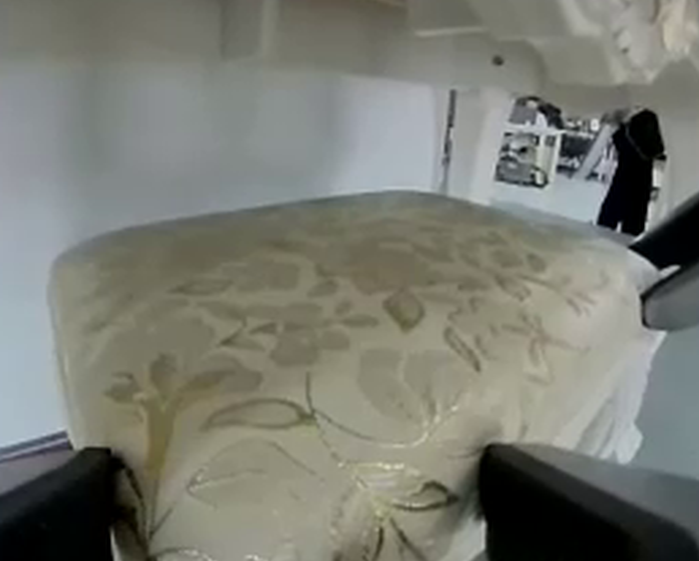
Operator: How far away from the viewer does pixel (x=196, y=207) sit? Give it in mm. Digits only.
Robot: 449
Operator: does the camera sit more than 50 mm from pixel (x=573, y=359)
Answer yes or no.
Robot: Yes
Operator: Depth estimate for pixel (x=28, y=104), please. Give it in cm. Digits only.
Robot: 28.6
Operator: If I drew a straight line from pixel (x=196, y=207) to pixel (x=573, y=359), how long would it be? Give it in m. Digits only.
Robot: 0.426
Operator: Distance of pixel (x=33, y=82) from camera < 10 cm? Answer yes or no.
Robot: No
